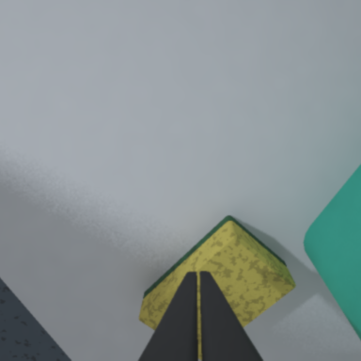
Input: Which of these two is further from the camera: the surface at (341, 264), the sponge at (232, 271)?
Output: The sponge at (232, 271).
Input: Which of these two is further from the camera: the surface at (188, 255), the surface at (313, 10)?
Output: The surface at (188, 255).
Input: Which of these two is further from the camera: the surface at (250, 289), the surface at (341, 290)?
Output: The surface at (250, 289).
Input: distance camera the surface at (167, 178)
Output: 6.7 inches.
